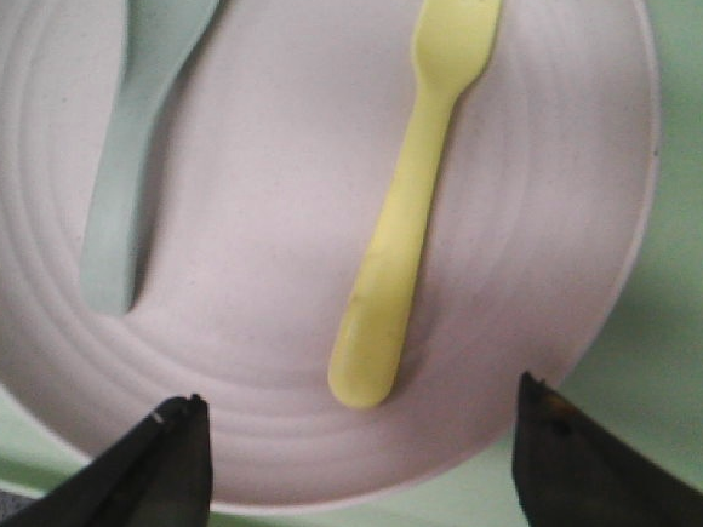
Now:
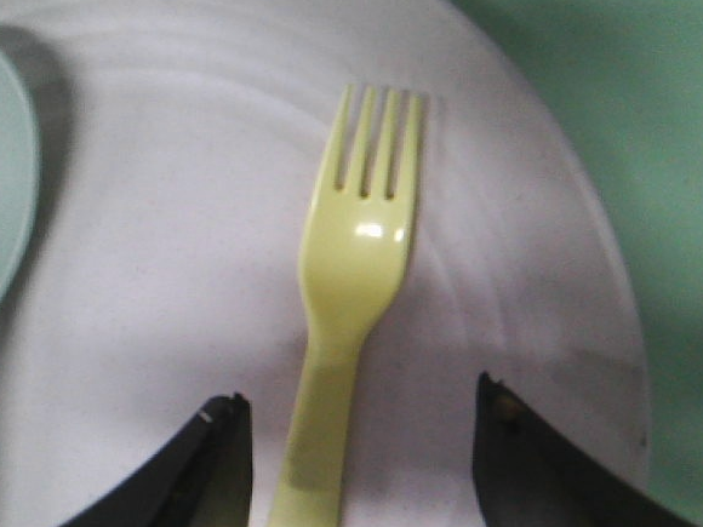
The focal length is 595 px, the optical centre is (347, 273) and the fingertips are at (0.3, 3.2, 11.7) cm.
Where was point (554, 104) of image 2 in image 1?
out of view
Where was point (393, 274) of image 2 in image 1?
[480, 57]
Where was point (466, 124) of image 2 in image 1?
out of view
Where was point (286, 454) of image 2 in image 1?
[393, 179]
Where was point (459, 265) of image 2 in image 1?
[528, 58]
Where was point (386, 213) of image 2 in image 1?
[475, 9]
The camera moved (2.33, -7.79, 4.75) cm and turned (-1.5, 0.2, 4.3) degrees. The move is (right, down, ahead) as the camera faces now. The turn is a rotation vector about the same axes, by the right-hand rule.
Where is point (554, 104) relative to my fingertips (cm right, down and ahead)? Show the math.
In image 1: out of view, so can't triangulate
Estimated depth: about 14.8 cm
Right of the camera = (x - centre x) * depth / focal length = (554 - 347) * 14.8 / 595 = 5.1 cm
Down from the camera = (y - centre y) * depth / focal length = (104 - 273) * 14.8 / 595 = -4.2 cm
Offset = (right, down, depth) - fingertips = (5.1, -4.2, 14.8) - (0.3, 3.2, 11.7) = (4.8, -7.4, 3.1) cm
Is that point where the fingertips would close? no
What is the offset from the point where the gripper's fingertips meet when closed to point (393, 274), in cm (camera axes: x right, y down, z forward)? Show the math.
In image 1: (480, 57)
Lens distortion: small
Corrected for the turn = (480, 57) rotated by (1.5, -0.2, -4.3) degrees = (462, 30)
Disparity in y = 30 - 274 = -244 px
Pixels from centre = 30 - 273 = -243 px
Depth = (focal length * move down - pixels from centre * move ahead) / disparity = (595 * (-7.79) - (-243) * 4.75) / (-244) = (-4635.05 - (-1154.25)) / (-244) = -3480.8 / (-244) = 14.3 cm
Right of the camera = (x - centre x) * depth / focal length = (393 - 347) * 14.3 / 595 = 1.1 cm
Down from the camera = (y - centre y) * depth / focal length = (274 - 273) * 14.3 / 595 = 0.0 cm
Offset = (right, down, depth) - fingertips = (1.1, 0.0, 14.3) - (0.3, 3.2, 11.7) = (0.8, -3.2, 2.6) cm
Is that point where the fingertips would close? no
